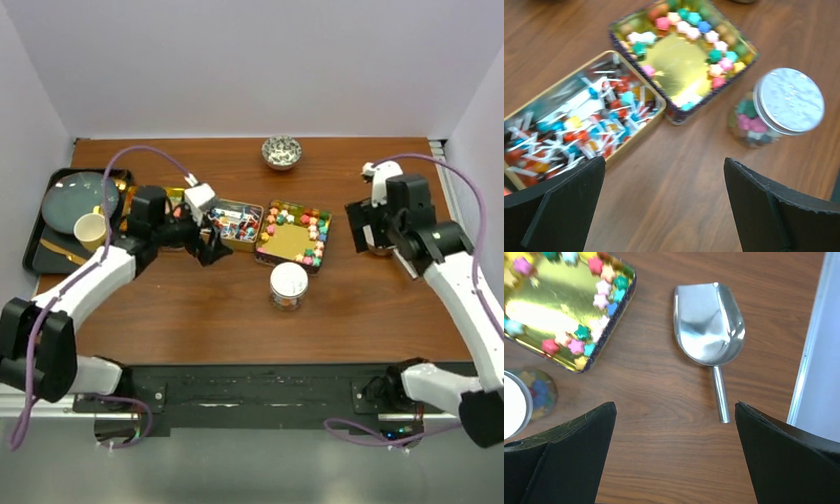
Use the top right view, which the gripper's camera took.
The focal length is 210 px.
Query: Determine the axial distance between the fingertips and the nearby jar near <785, 102>. Roughly is fine.
Result: 10 cm from the fingertips.
Query: How far sideways must you move the gripper to be aligned with the nearby jar near <785, 102>? Roughly is fine.
Result: Just about 14 cm to the right.
